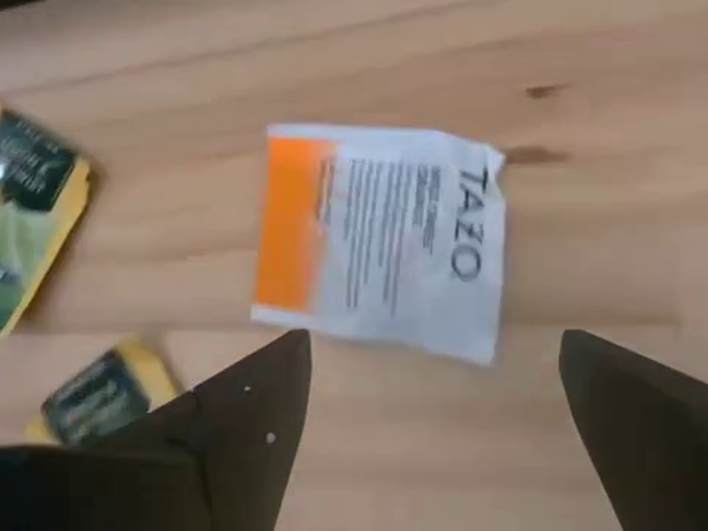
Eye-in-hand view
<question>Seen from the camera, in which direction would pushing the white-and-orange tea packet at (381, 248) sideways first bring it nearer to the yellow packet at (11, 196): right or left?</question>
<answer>Left</answer>
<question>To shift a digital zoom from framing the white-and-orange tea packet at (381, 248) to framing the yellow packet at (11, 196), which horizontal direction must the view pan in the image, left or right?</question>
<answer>Left</answer>
